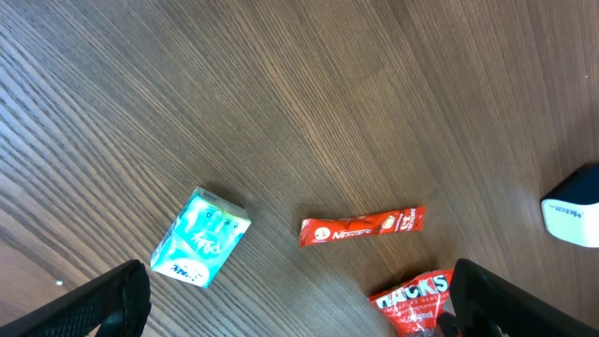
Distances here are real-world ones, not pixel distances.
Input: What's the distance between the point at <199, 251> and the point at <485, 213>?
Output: The 3D distance between the point at <199, 251> and the point at <485, 213> comes to 363 mm.
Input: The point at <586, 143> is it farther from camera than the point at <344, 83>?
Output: yes
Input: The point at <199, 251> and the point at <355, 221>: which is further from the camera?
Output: Comparing the point at <199, 251> with the point at <355, 221>, the object at greater depth is the point at <355, 221>.
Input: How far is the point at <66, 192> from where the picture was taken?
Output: The camera is separated from the point at <66, 192> by 226 mm.
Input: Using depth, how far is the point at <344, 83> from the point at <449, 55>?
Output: The straight-line distance between the point at <344, 83> and the point at <449, 55> is 120 mm.
